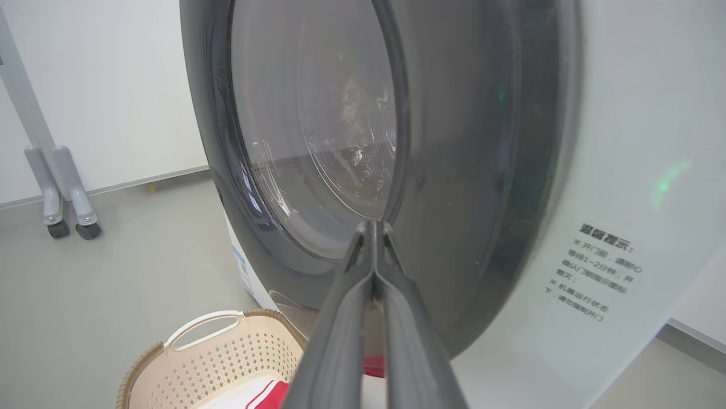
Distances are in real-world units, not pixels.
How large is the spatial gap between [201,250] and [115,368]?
386 mm

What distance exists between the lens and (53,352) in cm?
50.9

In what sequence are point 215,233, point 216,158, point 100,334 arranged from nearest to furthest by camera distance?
1. point 216,158
2. point 100,334
3. point 215,233

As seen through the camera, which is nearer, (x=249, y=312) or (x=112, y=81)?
(x=249, y=312)

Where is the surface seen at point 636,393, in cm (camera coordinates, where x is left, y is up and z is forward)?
(-51.2, -31.2, 48.2)

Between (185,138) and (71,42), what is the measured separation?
375mm

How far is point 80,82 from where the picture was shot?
0.763 m

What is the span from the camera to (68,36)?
71.1 cm

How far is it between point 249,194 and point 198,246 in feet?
1.851

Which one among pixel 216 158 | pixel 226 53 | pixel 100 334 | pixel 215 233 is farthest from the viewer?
pixel 215 233

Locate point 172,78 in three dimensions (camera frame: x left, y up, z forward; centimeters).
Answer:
(61.8, 48.5, 90.0)

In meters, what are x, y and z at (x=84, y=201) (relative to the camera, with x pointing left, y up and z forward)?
(0.858, 0.074, 0.840)

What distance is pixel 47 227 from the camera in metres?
0.790

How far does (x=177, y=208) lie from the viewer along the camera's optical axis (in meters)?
1.051

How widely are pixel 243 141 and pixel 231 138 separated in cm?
1.7

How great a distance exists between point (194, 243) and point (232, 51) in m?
0.700

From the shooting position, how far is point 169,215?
39.34 inches

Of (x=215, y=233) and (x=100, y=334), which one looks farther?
(x=215, y=233)

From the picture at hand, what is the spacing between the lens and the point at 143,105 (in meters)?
0.876

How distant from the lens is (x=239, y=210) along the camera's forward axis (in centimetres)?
41.2

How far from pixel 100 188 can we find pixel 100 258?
254mm

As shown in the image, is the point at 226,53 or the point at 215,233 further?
the point at 215,233

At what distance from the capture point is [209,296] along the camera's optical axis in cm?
67.1
